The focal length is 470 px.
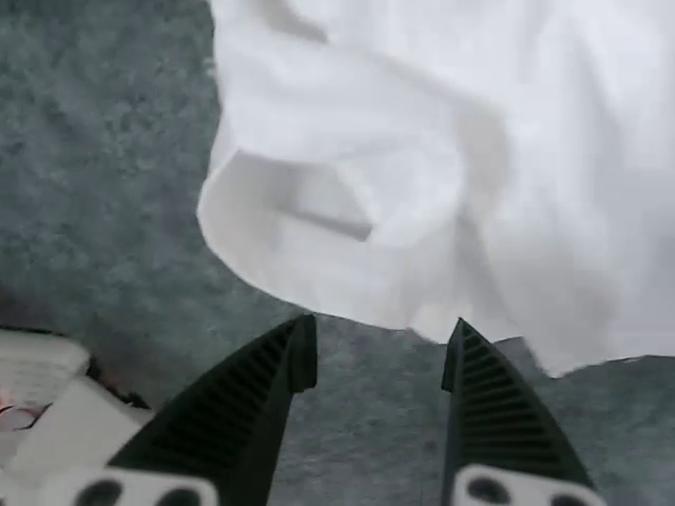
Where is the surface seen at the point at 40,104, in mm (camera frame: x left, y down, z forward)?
(110, -53, 170)

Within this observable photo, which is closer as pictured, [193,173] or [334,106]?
[334,106]

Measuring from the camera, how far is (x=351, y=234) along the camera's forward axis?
179 mm

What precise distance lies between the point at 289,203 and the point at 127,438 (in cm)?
14.1

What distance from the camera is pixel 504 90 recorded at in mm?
144

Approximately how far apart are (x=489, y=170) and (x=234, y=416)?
11.2 centimetres

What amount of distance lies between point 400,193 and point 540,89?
5.4 centimetres

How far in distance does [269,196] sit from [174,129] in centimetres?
4.0

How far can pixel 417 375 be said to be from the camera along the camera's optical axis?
0.212 meters

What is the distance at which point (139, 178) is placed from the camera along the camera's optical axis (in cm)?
18.0

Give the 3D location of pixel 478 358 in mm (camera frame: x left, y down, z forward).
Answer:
(-30, 24, 110)

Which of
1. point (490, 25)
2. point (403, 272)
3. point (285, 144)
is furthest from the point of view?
point (403, 272)

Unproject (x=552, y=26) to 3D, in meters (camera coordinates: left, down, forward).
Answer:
(-0.057, -0.064, 0.134)

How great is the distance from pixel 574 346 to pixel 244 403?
14.2cm

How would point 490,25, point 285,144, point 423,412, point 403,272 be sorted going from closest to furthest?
point 490,25
point 285,144
point 403,272
point 423,412

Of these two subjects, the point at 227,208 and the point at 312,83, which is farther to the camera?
the point at 227,208

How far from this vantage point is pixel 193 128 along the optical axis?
166mm

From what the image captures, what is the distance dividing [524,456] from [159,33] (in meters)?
0.154

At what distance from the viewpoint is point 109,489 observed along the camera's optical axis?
0.072 m

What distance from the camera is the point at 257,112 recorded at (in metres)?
0.158

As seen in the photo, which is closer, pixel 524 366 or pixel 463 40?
pixel 463 40

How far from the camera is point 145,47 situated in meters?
0.154

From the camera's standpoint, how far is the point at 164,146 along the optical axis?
17.1 centimetres
